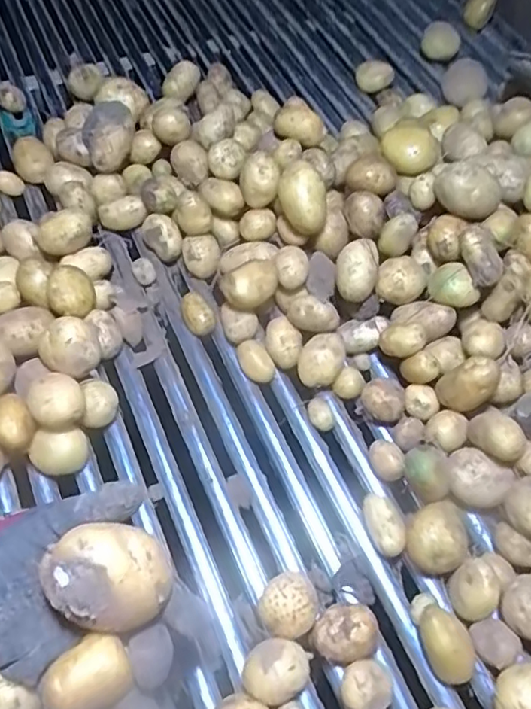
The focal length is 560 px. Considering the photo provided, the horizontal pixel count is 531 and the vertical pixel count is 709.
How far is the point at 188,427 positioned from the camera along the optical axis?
1.593 ft

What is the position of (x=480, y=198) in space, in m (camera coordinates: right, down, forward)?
(0.181, -0.132, 0.471)

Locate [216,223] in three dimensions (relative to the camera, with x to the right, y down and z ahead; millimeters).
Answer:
(-48, -130, 555)

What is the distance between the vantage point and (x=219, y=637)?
40.9 centimetres

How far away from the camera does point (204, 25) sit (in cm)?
78.8

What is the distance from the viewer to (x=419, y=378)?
0.479 meters

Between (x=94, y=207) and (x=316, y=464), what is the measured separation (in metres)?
0.337

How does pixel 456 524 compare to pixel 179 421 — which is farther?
pixel 179 421

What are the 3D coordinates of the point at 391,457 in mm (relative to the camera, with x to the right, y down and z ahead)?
(102, 84, 453)

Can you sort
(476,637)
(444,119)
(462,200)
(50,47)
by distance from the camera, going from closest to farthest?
(476,637)
(462,200)
(444,119)
(50,47)

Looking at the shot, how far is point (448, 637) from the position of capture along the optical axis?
1.256 feet

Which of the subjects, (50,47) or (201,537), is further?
(50,47)

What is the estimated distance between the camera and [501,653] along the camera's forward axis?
385 mm

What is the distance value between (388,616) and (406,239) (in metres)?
0.310

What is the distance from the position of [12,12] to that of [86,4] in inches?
6.87

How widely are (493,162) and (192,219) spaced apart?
0.279 metres

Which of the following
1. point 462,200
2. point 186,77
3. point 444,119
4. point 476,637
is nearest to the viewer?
point 476,637

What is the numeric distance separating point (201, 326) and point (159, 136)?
8.32 inches

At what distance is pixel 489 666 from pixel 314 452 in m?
0.200

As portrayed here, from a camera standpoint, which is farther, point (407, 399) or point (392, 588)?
point (407, 399)

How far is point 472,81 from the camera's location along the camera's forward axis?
0.678 meters

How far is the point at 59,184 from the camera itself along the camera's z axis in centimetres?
57.2

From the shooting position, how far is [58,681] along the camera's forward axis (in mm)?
303
